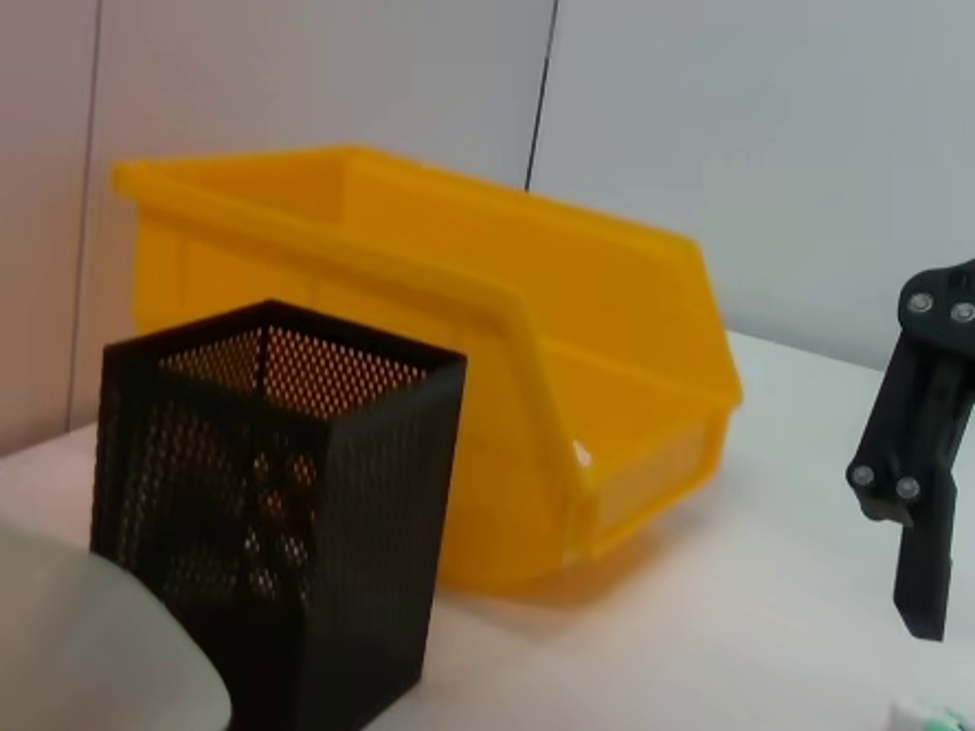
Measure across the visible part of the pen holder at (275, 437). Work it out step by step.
True span ≈ 9.7 cm
Edge pixels: (94, 521), (435, 570)
Span in pixels = √((435 - 94)² + (570 - 521)²) = 345 px
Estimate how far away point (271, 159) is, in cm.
57.4
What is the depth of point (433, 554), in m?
0.407
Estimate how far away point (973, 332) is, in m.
0.295
